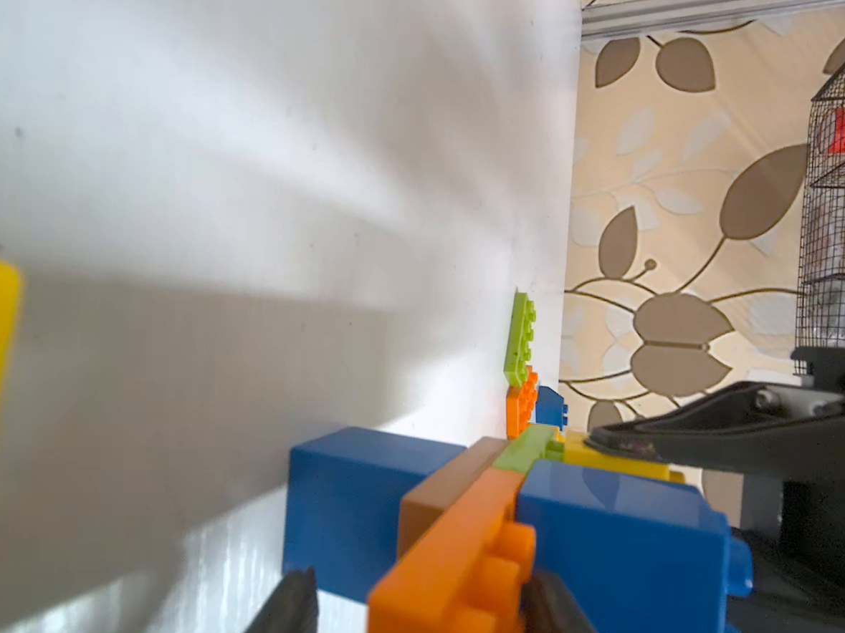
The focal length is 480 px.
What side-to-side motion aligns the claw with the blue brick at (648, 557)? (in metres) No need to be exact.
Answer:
0.04 metres right.
